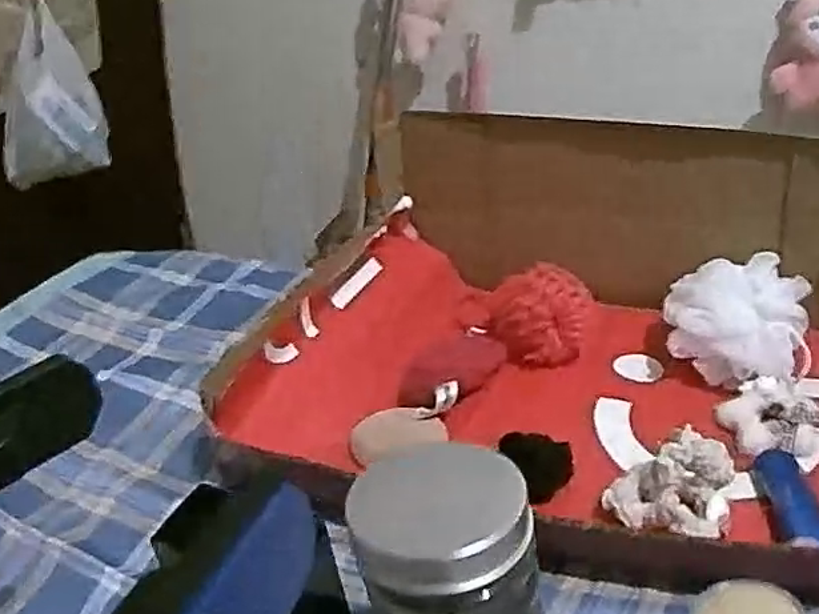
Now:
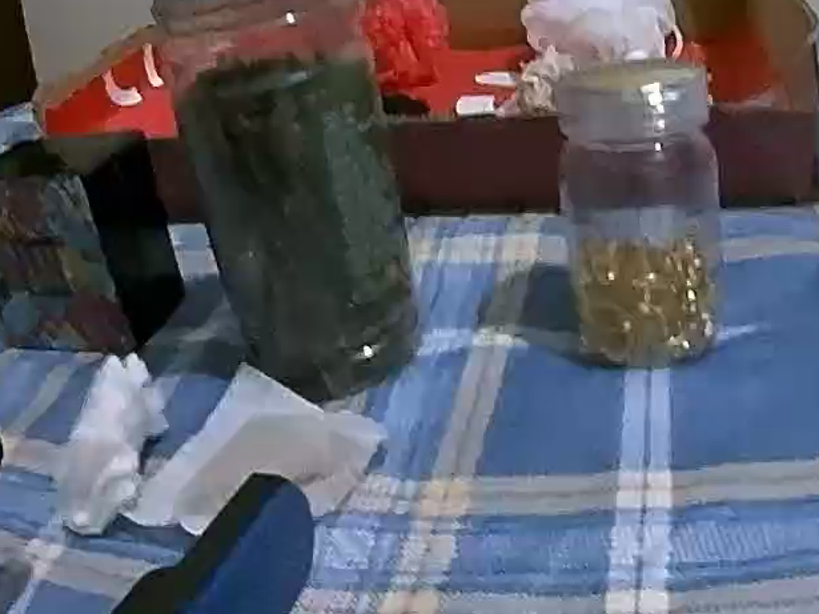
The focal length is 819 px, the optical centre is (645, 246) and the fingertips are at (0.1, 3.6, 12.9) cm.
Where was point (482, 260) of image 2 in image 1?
out of view
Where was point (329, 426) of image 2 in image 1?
out of view
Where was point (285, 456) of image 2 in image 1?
out of view
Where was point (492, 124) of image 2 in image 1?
[629, 531]
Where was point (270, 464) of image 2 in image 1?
out of view
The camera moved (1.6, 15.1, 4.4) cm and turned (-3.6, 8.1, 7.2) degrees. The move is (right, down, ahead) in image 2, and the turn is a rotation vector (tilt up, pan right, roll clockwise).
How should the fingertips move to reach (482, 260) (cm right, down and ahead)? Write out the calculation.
Match in image 1: out of view, so can't triangulate
Estimated depth ≈ 27.9 cm
Right of the camera = (x - centre x) · depth / focal length = (482 - 645) · 27.9 / 819 = -5.6 cm
Down from the camera = (y - centre y) · depth / focal length = (260 - 246) · 27.9 / 819 = 0.5 cm
Offset = (right, down, depth) - fingertips = (-5.6, 0.5, 27.9) - (0.1, 3.6, 12.9) = (-5.7, -3.1, 15.0) cm
Is that point where the fingertips would close? no
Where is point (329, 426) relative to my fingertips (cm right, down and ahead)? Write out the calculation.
Match in image 1: out of view, so can't triangulate
Estimated depth ≈ 19.2 cm
Right of the camera ≈ -8.0 cm
Down from the camera ≈ 4.5 cm
Offset = (right, down, depth) - fingertips = (-8.0, 4.5, 19.2) - (0.1, 3.6, 12.9) = (-8.1, 0.9, 6.3) cm
Is that point where the fingertips would close? no
